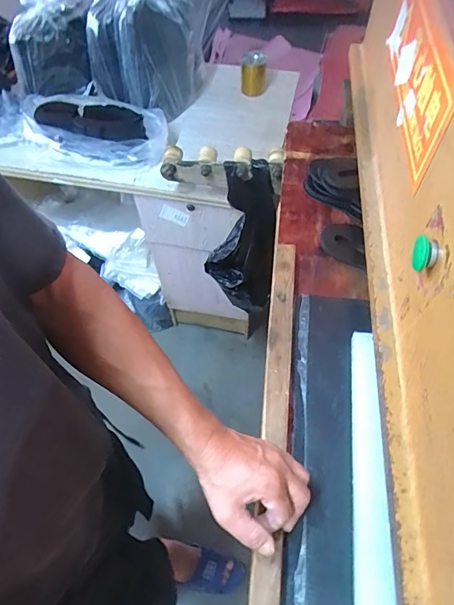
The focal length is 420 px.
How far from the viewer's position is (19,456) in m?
0.293

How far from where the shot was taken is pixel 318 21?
2.406m

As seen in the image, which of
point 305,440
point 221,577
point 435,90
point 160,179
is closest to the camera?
point 435,90

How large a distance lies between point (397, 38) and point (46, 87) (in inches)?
38.83

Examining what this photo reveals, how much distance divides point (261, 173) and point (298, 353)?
45.4cm

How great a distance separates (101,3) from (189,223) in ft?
1.877

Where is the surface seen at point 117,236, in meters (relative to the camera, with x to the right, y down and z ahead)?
(-0.374, -0.225, 1.439)

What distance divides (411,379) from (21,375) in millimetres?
392

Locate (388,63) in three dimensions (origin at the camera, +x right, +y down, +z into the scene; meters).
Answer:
(0.270, -0.400, 0.704)

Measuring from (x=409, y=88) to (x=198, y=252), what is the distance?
2.346 feet

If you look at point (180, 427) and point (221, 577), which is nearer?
point (180, 427)

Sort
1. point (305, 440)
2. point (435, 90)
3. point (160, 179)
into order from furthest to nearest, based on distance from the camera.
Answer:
point (160, 179) → point (305, 440) → point (435, 90)

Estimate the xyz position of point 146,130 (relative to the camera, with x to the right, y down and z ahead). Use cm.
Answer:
(-20.6, -44.1, 107.7)

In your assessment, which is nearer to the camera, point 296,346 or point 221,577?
point 296,346

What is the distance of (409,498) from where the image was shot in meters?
0.436

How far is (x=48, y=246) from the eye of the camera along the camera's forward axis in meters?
0.391

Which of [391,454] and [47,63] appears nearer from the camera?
[391,454]

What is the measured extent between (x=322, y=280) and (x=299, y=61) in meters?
2.060

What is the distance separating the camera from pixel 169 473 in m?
1.267

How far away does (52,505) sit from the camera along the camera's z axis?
0.333 metres

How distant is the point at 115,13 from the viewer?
38.50 inches

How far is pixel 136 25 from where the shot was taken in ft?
3.088

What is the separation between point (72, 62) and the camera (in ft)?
3.851
